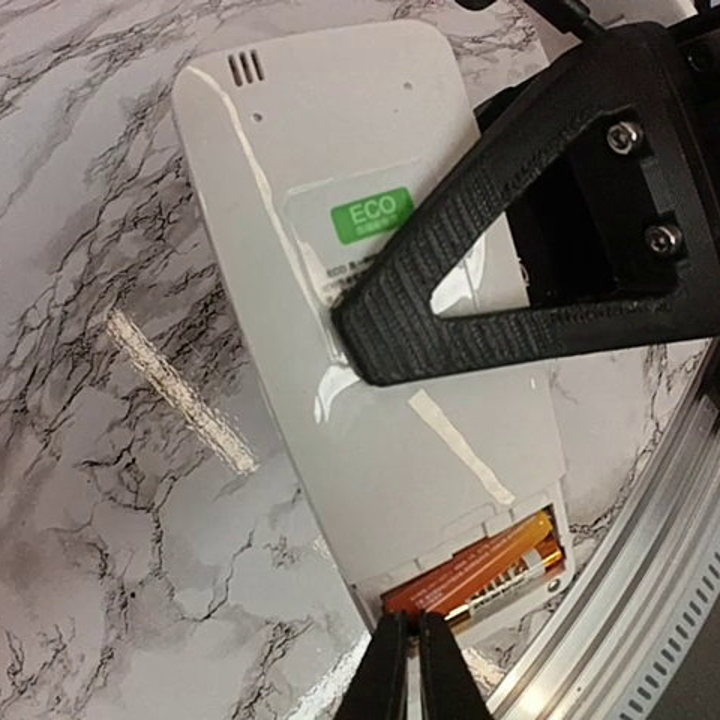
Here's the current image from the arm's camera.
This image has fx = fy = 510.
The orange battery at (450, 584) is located 14 millimeters from the end effector's fingertips.
